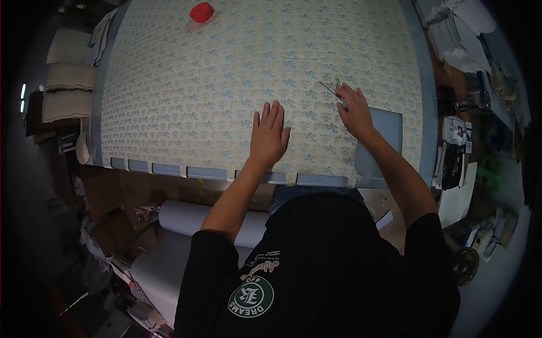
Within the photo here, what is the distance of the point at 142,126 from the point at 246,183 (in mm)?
523

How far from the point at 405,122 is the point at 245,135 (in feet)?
1.709

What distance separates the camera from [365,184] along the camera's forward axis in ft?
1.643

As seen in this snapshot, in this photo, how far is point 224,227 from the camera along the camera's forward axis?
0.352m

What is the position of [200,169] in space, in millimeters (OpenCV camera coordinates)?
(-243, 9, 561)

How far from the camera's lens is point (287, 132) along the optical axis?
1.585ft

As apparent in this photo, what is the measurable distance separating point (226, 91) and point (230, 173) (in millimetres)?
257

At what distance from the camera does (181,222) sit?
147.4 cm

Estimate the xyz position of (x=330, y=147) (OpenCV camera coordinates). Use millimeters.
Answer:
(173, -55, 482)

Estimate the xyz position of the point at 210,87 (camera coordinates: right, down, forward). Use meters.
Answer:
(-0.192, -0.253, 0.485)

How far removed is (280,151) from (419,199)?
0.382 m

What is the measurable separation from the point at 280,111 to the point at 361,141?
23.9cm

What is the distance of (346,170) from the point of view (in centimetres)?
48.6

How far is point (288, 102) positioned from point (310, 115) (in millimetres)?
73

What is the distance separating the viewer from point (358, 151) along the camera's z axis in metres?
0.482

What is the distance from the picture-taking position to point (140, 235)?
65.48 inches

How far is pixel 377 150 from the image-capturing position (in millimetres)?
384

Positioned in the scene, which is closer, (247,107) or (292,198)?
(247,107)

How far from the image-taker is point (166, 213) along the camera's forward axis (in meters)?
1.412
